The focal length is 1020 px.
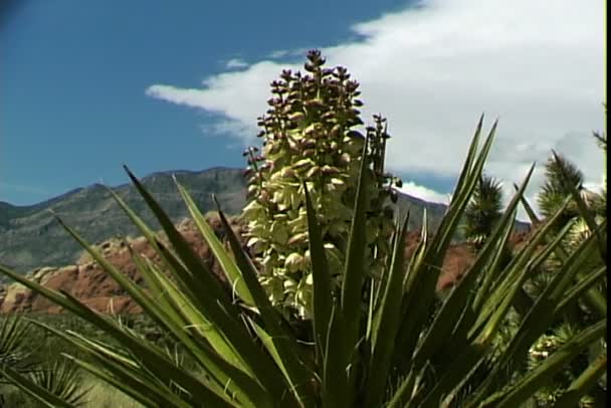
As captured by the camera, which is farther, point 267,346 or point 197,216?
point 197,216

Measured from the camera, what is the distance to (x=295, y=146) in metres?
3.45

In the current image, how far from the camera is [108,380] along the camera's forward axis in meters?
3.45

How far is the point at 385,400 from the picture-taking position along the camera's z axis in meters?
3.29

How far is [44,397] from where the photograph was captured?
347cm

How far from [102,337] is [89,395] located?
582 cm

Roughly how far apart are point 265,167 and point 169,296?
0.57 metres

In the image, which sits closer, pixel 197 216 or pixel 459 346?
pixel 459 346

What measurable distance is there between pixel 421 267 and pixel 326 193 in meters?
0.42

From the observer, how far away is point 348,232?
11.0ft

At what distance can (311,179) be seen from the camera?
11.1 feet

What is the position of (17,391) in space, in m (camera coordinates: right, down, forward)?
(-2.60, 1.69, 9.21)

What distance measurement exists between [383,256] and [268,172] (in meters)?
0.49

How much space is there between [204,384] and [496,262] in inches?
43.6

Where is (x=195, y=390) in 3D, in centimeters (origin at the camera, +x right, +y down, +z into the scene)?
(-34, 58, 316)

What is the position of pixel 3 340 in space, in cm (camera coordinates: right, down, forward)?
(-217, 98, 734)

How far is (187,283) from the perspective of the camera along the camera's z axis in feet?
10.5

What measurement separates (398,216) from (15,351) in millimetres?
4713

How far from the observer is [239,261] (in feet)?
10.4

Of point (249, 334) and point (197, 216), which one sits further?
point (197, 216)

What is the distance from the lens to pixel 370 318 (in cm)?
328
